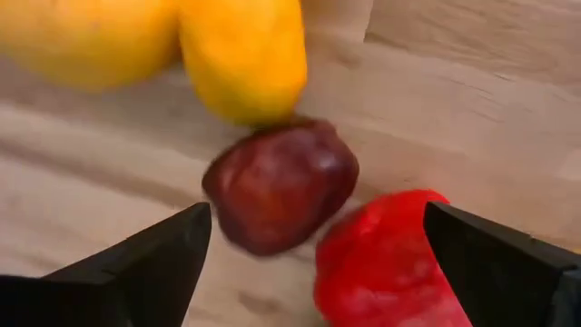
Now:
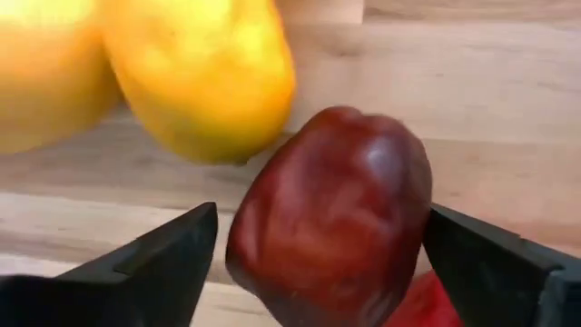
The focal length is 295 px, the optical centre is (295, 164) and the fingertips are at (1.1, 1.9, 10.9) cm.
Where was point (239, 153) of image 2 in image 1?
[260, 122]
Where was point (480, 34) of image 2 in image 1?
[442, 68]
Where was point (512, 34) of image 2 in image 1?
[463, 73]
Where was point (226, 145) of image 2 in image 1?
[253, 113]
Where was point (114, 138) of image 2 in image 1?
[159, 91]
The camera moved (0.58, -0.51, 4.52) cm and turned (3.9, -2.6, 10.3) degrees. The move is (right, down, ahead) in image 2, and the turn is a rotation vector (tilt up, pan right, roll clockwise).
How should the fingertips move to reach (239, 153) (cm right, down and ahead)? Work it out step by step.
Same point in image 1: (260, 122)
Lens distortion: small
Corrected for the turn = (260, 122) rotated by (-3.9, 2.6, -10.3) degrees = (269, 148)
Parallax in x = 269 − 239 = 30 px
Pixels from centre = 269 − 295 = -26 px
Depth = (focal length × move right − pixels from centre × move ahead) / parallax = (295 × 0.58 − (-26) × 4.52) / 30 = (171.1 − (-117.52)) / 30 = 288.62 / 30 = 9.6 cm
Right of the camera = (x − centre x) × depth / focal length = (239 − 295) × 9.6 / 295 = -1.8 cm
Down from the camera = (y − centre y) × depth / focal length = (153 − 164) × 9.6 / 295 = -0.4 cm
Offset = (right, down, depth) − fingertips = (-1.8, -0.4, 9.6) − (1.1, 1.9, 10.9) = (-2.9, -2.3, -1.3) cm
Between the fingers? no
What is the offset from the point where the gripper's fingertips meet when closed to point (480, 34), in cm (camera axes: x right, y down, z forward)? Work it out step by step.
Same point in image 1: (442, 68)
Lens distortion: small
Corrected for the turn = (442, 68) rotated by (-3.9, 2.6, -10.3) degrees = (438, 62)
Parallax in x = 438 − 480 = -42 px
Pixels from centre = 438 − 295 = 143 px
Depth = (focal length × move right − pixels from centre × move ahead) / parallax = (295 × 0.58 − 143 × 4.52) / (-42) = (171.1 − 646.36) / (-42) = -475.26 / (-42) = 11.3 cm
Right of the camera = (x − centre x) × depth / focal length = (480 − 295) × 11.3 / 295 = 7.1 cm
Down from the camera = (y − centre y) × depth / focal length = (34 − 164) × 11.3 / 295 = -5.0 cm
Offset = (right, down, depth) − fingertips = (7.1, -5.0, 11.3) − (1.1, 1.9, 10.9) = (6.0, -6.9, 0.4) cm
Between the fingers? no
